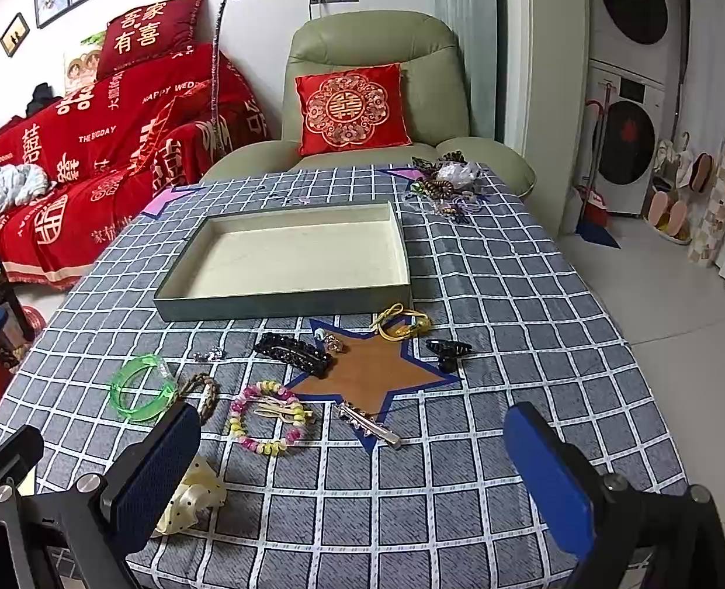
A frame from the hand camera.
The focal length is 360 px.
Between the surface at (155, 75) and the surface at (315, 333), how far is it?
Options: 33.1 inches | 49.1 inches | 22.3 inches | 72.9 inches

72.9 inches

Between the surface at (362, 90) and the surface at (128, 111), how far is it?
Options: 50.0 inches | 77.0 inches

50.0 inches

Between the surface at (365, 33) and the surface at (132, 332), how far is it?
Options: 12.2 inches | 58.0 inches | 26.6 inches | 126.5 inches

58.0 inches

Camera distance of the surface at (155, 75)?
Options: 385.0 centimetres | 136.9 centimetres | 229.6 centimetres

136.9 centimetres

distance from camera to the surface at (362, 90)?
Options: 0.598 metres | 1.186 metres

1.186 metres

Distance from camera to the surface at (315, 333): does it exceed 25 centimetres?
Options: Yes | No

Yes

